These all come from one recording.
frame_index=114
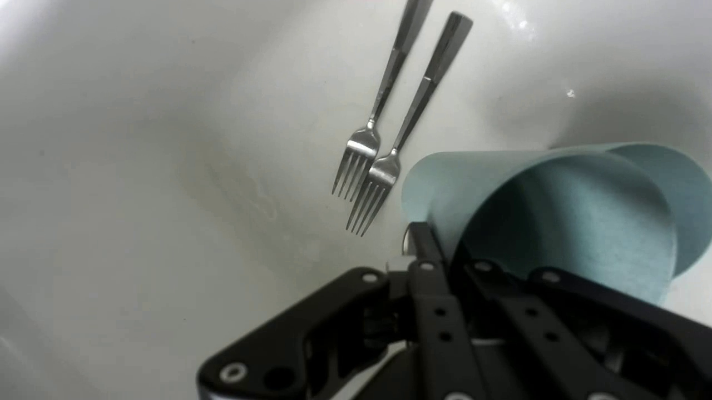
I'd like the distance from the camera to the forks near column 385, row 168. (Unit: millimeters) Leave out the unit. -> 387
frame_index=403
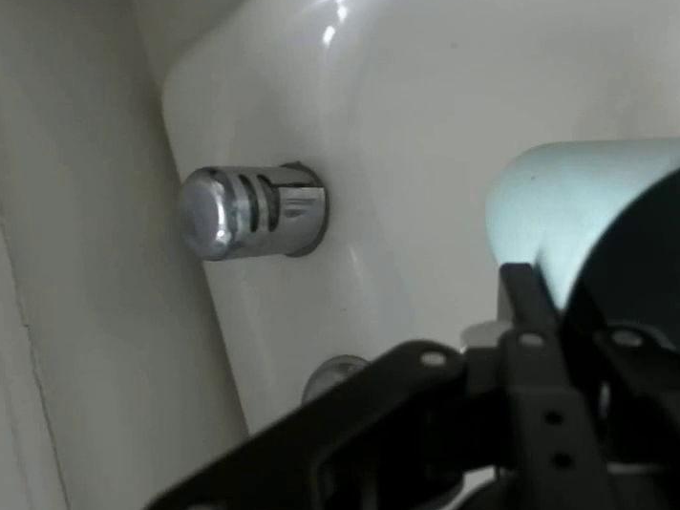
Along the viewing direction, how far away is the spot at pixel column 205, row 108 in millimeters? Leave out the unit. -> 395
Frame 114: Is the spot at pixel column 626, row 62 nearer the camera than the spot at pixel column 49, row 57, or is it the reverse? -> spot at pixel column 49, row 57
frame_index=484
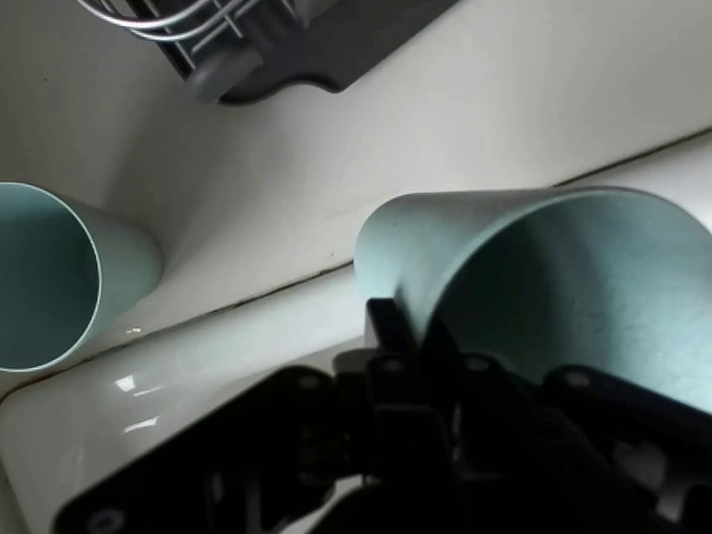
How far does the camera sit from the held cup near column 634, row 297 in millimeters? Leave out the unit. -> 182
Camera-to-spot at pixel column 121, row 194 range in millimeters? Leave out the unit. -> 391
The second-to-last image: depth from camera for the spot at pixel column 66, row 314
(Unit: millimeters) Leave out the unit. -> 376
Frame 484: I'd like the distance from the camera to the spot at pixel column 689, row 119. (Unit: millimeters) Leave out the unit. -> 374
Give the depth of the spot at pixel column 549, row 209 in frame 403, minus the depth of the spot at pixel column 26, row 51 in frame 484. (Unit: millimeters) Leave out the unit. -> -222
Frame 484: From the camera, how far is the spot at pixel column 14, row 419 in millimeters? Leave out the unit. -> 403
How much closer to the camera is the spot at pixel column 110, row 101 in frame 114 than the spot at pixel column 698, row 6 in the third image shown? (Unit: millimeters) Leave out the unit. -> 80
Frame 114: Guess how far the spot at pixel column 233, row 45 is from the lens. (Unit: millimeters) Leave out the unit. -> 341
